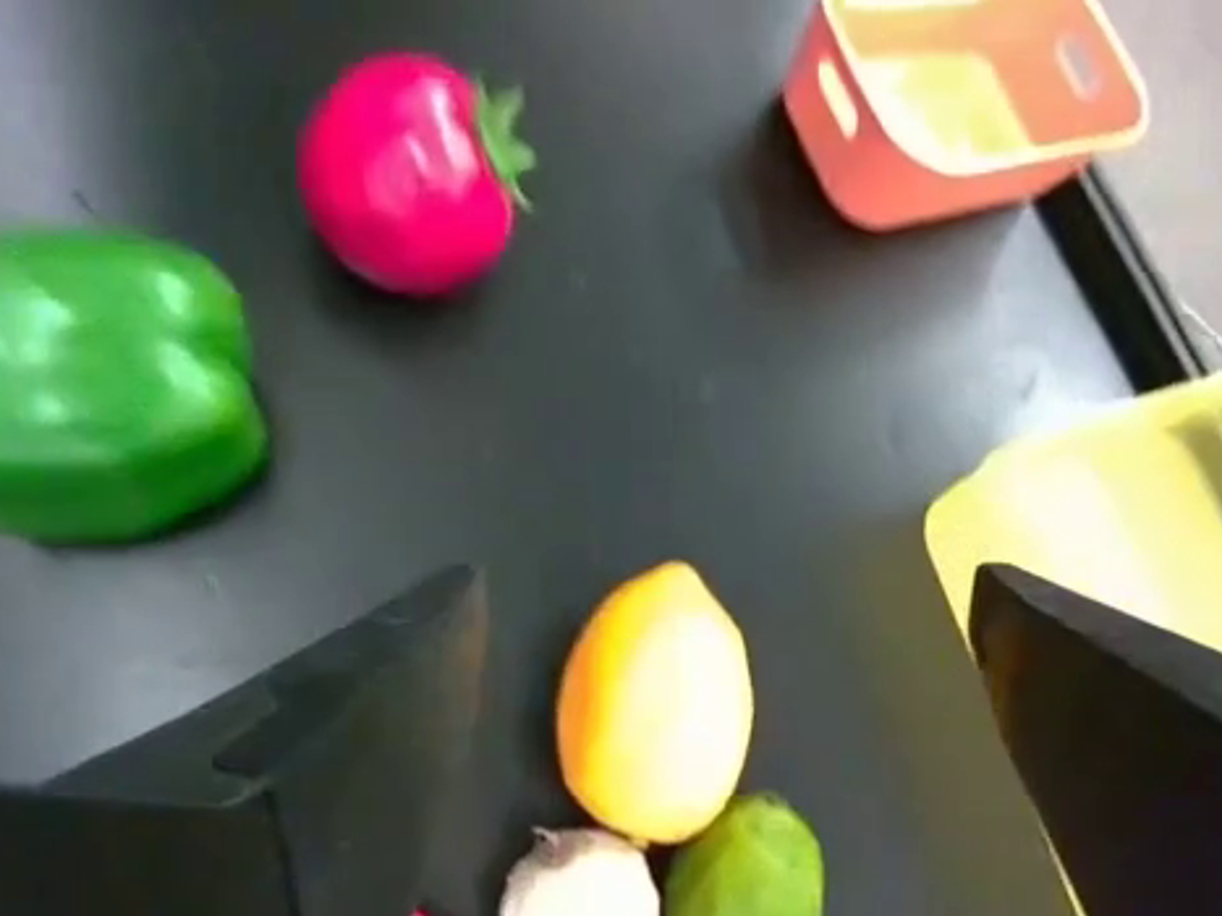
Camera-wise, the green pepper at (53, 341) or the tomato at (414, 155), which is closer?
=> green pepper
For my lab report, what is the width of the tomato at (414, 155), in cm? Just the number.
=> 6.5
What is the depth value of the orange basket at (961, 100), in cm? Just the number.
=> 42.5
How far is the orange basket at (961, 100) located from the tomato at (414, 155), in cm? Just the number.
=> 30.0
